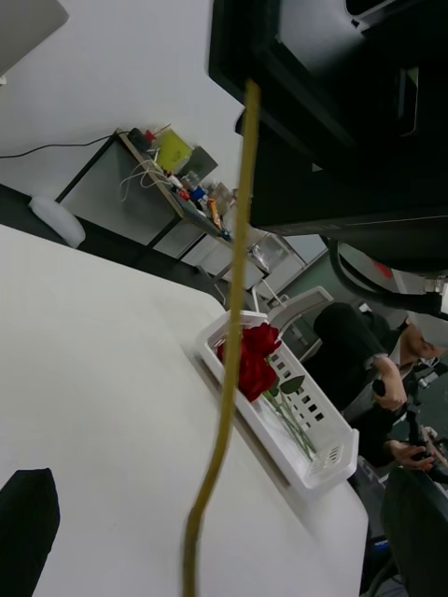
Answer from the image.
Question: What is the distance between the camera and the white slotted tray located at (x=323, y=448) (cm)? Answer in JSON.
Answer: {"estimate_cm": 83.9}

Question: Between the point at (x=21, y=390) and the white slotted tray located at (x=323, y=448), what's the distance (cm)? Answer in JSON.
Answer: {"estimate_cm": 69.3}

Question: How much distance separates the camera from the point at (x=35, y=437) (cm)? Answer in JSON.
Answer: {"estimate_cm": 33.8}

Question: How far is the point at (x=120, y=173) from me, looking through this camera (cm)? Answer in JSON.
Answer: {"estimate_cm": 248.4}

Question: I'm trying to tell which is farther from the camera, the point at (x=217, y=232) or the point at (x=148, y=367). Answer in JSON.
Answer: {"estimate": "point at (x=217, y=232)"}

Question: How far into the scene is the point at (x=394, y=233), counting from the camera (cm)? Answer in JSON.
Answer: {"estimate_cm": 13.4}

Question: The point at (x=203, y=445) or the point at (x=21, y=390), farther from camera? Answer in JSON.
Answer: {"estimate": "point at (x=203, y=445)"}

